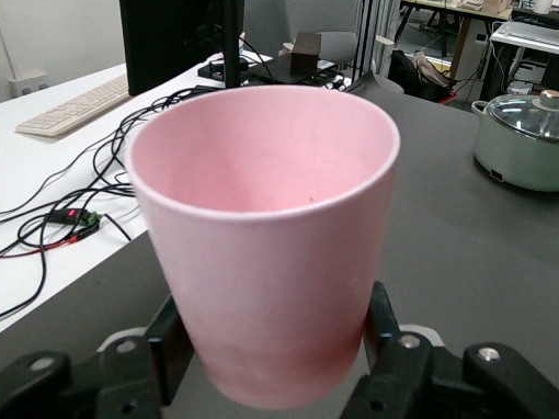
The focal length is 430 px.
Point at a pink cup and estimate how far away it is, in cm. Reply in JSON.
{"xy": [262, 182], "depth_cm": 15.5}
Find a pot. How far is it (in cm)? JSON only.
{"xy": [537, 144], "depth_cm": 85.8}
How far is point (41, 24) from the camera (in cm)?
211.9
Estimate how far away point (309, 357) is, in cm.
11.4
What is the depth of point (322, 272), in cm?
9.4
